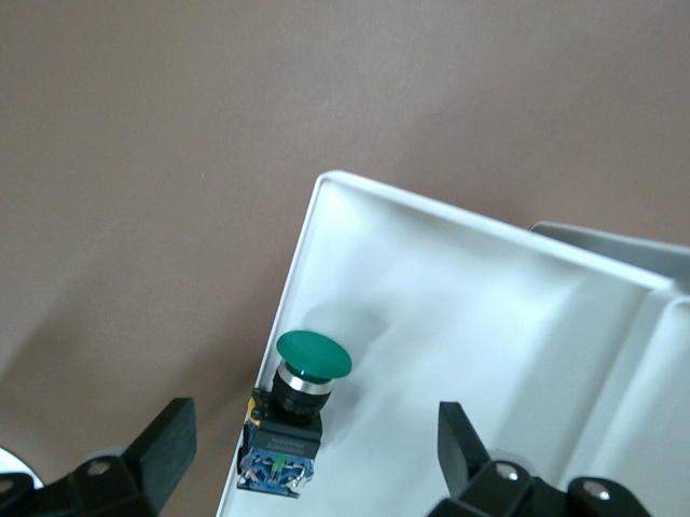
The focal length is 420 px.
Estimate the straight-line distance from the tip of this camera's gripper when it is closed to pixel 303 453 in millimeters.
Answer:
61

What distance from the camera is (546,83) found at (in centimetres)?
27.0

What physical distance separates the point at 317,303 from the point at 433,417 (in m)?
0.09

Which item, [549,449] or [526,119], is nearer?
[549,449]

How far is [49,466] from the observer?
334 mm

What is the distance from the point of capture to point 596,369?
0.19 meters

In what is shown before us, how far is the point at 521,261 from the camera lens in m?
0.20

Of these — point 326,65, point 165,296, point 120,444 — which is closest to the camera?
point 326,65

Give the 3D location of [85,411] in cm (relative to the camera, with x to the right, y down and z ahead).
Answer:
(-20.5, 11.9, 32.4)

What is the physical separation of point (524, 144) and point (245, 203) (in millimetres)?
194

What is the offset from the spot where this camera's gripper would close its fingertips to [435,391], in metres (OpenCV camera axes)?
(0.059, 0.013, 0.065)

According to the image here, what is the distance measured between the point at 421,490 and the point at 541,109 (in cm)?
25.3

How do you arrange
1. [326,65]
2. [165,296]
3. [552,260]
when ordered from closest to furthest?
[552,260] < [326,65] < [165,296]

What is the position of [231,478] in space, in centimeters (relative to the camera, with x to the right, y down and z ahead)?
(-6.8, 12.7, 24.1)

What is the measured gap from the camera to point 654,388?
0.537 feet

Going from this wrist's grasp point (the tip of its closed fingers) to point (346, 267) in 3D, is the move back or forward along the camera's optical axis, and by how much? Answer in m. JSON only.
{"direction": "forward", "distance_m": 0.051}

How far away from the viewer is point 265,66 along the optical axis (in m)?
0.27

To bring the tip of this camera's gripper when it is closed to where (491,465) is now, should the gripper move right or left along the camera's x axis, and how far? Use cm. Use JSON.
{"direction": "right", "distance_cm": 4.8}

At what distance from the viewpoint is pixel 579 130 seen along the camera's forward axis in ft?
0.91

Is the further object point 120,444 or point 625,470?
point 120,444

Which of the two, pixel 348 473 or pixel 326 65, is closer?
pixel 348 473

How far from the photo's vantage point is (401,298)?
0.713 feet

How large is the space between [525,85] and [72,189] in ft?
1.04

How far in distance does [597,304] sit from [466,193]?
0.392 feet

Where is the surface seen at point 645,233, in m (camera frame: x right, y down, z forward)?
(0.208, -0.019, 0.289)

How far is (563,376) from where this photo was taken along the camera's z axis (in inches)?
8.04

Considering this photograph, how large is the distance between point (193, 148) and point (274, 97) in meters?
0.07
